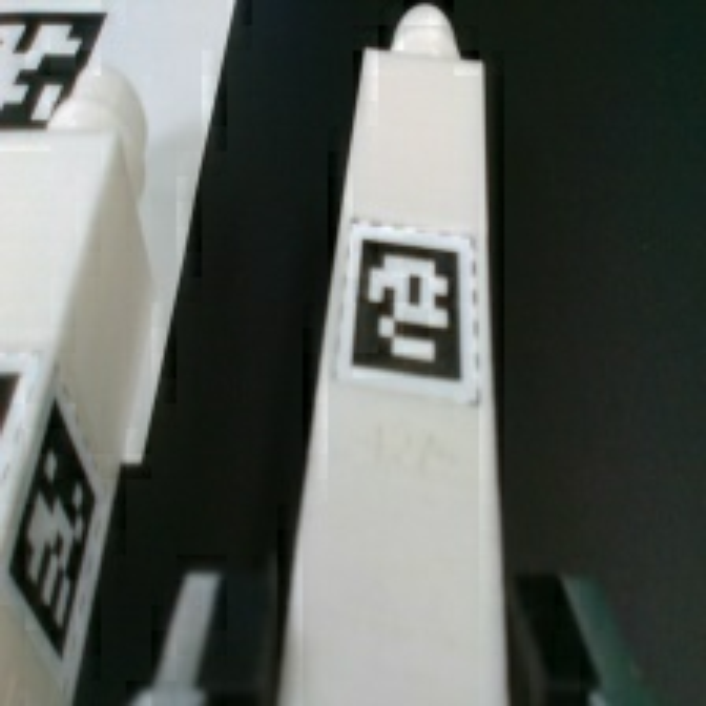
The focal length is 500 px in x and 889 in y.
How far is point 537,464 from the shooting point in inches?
4.60

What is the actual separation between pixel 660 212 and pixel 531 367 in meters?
0.060

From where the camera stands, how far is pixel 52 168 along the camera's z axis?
112mm

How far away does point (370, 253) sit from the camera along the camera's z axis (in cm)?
8.6

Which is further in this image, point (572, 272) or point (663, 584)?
point (572, 272)

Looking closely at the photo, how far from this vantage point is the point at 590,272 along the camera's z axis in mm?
142

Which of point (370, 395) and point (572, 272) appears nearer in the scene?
point (370, 395)

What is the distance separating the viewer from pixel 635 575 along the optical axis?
106 millimetres

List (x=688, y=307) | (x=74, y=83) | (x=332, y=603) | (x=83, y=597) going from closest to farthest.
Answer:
(x=332, y=603) < (x=83, y=597) < (x=688, y=307) < (x=74, y=83)

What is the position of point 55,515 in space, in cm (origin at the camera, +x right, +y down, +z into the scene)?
(-5.4, 1.7, 8.9)

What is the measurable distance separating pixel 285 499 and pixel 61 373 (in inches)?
1.85

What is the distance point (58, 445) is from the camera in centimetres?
9.1

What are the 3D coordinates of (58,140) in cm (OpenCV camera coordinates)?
(-6.9, -2.7, 11.6)

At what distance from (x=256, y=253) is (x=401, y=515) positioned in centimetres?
9.3

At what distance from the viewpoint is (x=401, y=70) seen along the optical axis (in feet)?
0.416

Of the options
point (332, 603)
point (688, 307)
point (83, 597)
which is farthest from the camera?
point (688, 307)

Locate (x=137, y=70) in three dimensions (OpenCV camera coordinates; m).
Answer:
(-0.082, -0.057, 0.185)

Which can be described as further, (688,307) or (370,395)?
(688,307)

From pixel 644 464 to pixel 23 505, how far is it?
0.414ft

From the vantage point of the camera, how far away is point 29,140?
116 mm

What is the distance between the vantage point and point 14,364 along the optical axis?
0.294 feet

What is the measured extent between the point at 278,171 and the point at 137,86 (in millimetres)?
61

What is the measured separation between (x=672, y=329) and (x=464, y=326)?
0.087m
